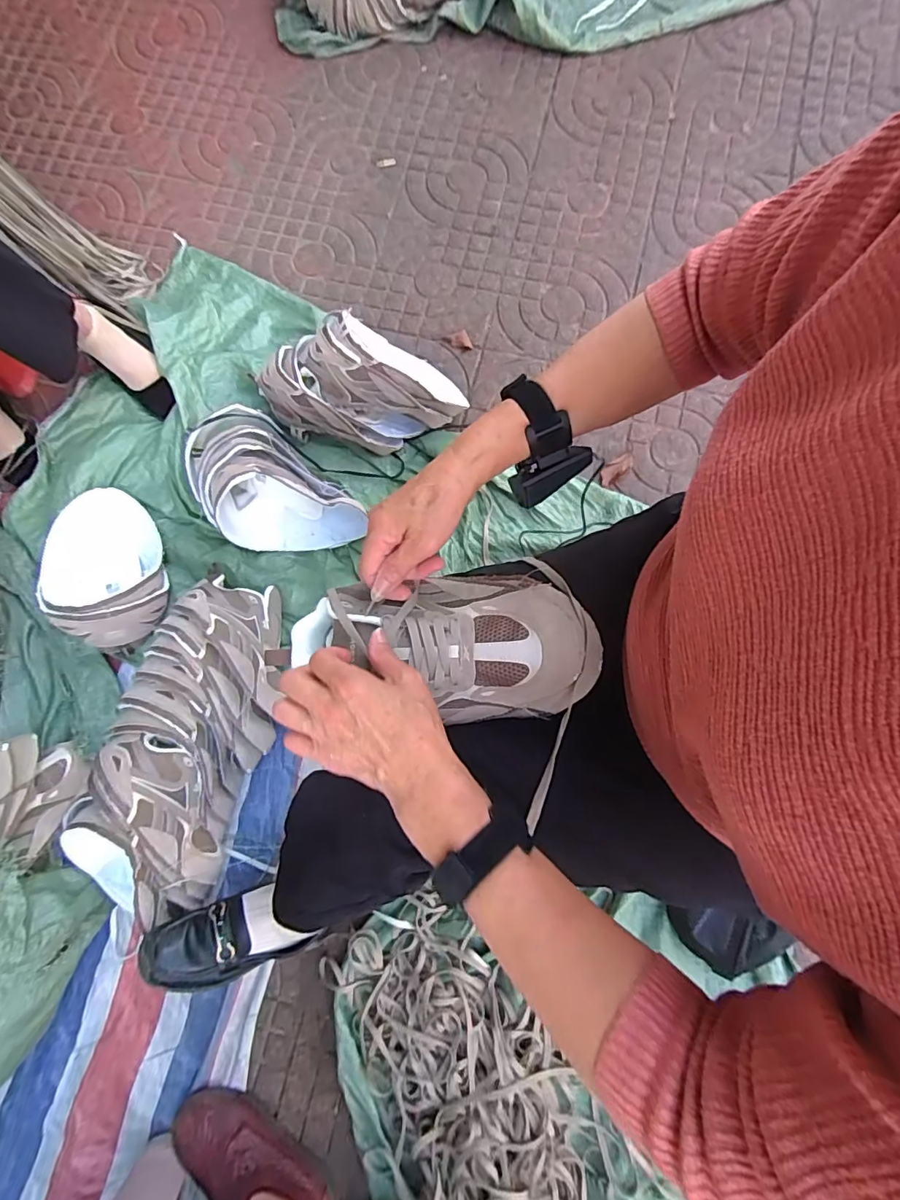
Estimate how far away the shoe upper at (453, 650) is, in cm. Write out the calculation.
Opposite edges: (290, 666), (598, 636)
True span: about 27.1 cm
Span in pixels = sqrt((598 - 290)^2 + (666 - 636)^2) = 309 px
Focal length: about 510 px
Distance from the camera = focal length * true span / span in pixels = 510 * 27.1 / 309 = 44.7 cm
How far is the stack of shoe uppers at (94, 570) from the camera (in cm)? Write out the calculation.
Opposite edges: (110, 487), (110, 654)
True span: about 26.6 cm
Span in pixels = 654 - 487 = 167 px
Distance from the camera = focal length * true span / span in pixels = 510 * 26.6 / 167 = 81.2 cm
